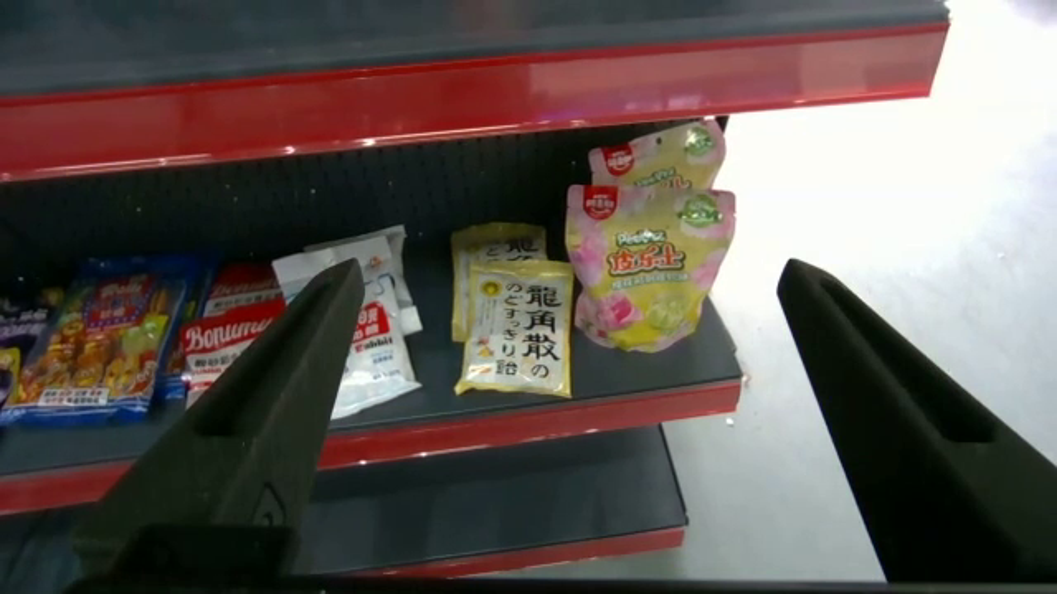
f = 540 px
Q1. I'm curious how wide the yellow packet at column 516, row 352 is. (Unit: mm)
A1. 120 mm

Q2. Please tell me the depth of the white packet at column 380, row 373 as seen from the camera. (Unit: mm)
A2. 622 mm

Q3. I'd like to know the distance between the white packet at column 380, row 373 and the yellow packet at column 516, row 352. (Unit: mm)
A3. 157 mm

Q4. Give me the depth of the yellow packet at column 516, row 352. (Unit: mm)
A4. 635 mm

